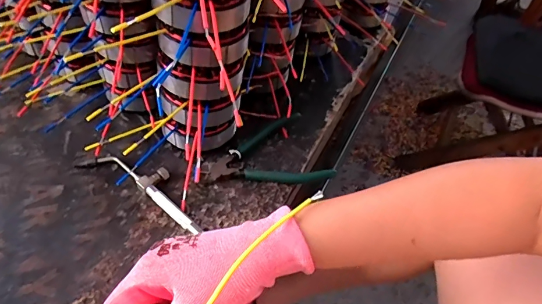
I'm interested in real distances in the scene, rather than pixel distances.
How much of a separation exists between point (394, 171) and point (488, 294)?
0.737 m

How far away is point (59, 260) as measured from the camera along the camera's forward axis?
36.4 cm

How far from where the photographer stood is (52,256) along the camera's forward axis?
36.6 centimetres

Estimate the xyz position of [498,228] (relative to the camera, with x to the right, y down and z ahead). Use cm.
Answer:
(15.6, 5.2, 27.8)

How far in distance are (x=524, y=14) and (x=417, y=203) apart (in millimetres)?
1924

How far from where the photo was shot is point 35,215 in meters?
0.393

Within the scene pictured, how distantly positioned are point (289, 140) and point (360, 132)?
2.752 feet

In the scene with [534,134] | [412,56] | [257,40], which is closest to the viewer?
[257,40]

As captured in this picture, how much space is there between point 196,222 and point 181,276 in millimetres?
149

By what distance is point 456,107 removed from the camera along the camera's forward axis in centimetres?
135.2

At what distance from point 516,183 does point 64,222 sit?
38.7 cm

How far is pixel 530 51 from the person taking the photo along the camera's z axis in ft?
3.335

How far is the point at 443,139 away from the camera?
1.291m

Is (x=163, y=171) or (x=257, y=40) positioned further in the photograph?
(x=257, y=40)

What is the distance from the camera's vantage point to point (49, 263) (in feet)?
1.182

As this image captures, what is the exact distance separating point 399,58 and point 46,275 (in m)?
1.420

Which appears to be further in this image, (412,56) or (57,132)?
(412,56)

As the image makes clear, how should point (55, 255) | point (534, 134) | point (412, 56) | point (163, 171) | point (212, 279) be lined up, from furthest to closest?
point (412, 56) → point (534, 134) → point (163, 171) → point (55, 255) → point (212, 279)

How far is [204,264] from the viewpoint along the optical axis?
25.4cm

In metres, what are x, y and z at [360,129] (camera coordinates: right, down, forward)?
(0.286, -0.070, 1.295)

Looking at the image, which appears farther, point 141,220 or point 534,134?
point 534,134

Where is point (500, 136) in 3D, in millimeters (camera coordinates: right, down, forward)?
(549, -36, 975)

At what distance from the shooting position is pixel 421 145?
1265 mm
